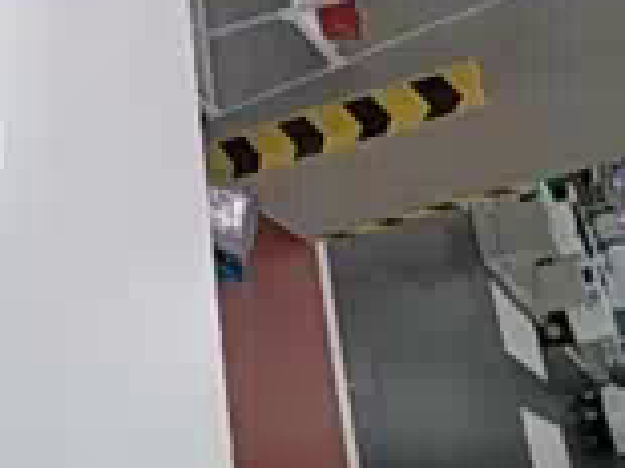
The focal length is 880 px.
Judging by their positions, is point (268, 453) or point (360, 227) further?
point (360, 227)

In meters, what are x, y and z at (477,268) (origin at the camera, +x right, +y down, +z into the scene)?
(1.230, 0.239, 6.653)

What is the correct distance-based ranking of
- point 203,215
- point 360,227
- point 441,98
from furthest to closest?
1. point 360,227
2. point 441,98
3. point 203,215

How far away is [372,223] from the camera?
3.008 metres

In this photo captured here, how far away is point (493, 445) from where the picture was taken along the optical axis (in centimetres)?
540.4

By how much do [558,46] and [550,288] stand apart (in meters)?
6.795

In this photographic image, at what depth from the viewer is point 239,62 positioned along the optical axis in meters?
2.438

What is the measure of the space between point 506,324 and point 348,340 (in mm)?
3938

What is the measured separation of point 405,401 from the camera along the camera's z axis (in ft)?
12.861

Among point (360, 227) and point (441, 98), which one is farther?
point (360, 227)

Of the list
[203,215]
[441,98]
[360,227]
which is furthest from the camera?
[360,227]

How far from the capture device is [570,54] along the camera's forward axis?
83.44 inches

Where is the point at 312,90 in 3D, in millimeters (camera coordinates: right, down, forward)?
(-1, -390, 2342)

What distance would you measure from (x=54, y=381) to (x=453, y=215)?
6126 millimetres

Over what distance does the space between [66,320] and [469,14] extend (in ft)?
6.249

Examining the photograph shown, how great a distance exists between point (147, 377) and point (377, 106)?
1.938m

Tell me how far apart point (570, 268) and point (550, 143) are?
635.6 cm

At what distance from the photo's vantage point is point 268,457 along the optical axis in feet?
8.421

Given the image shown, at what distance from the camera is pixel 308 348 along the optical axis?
3037 mm

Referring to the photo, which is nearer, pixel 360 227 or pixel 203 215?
pixel 203 215

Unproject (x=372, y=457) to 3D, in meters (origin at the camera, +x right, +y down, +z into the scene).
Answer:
(0.222, 0.820, 3.373)

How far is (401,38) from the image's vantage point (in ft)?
7.139

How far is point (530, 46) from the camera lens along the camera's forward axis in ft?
7.064
